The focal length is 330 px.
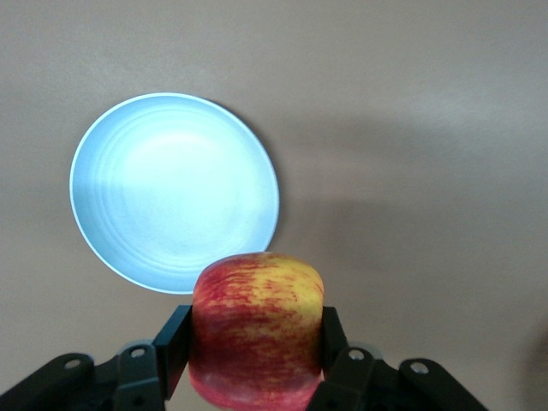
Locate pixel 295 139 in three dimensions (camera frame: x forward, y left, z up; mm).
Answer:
(331, -19, 69)

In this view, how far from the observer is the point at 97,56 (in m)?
0.307

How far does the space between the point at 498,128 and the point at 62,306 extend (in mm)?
510

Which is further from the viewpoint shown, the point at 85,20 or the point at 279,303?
the point at 85,20

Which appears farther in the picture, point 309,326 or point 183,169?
point 183,169

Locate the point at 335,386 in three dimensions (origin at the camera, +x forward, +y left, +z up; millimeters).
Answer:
(91, -16, -49)

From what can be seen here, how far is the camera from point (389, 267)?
37.1 cm

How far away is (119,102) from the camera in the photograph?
31.9 centimetres

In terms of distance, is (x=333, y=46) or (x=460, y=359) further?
(x=460, y=359)

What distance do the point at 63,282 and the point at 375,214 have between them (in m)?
0.353

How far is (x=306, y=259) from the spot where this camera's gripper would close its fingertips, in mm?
207

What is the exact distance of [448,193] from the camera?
13.72 inches

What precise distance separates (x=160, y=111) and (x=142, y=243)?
137mm

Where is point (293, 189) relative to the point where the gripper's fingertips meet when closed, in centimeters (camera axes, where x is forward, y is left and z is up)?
(18.1, -2.7, 8.2)

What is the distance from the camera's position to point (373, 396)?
104 millimetres

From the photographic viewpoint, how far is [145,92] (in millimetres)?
317

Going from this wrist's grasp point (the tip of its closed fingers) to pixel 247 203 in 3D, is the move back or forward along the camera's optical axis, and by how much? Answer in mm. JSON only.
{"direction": "forward", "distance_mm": 174}

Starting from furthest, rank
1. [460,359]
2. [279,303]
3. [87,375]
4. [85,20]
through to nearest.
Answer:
[460,359]
[85,20]
[279,303]
[87,375]

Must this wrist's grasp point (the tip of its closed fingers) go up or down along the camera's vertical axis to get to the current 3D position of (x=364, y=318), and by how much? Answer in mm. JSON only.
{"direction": "down", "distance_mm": 67}

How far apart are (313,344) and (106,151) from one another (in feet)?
0.920

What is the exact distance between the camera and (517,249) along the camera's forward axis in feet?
1.205

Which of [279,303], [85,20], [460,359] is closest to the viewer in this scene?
[279,303]

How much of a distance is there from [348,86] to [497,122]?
0.155 metres

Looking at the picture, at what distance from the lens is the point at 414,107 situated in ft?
1.063

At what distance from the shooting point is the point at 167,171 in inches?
13.05

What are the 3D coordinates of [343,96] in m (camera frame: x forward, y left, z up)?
(0.320, -0.065, 0.109)

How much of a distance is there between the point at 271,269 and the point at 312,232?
8.66 inches
